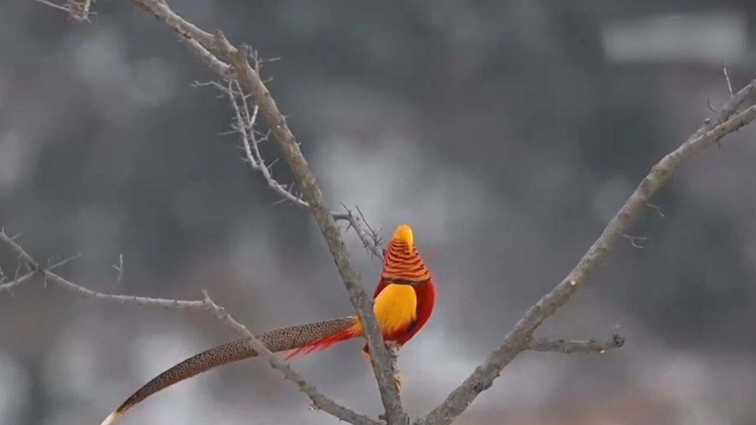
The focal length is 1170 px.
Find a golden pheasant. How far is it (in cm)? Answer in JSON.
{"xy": [389, 311], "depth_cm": 279.1}
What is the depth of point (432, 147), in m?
4.16
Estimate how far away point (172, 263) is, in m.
4.01
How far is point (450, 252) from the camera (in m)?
4.12
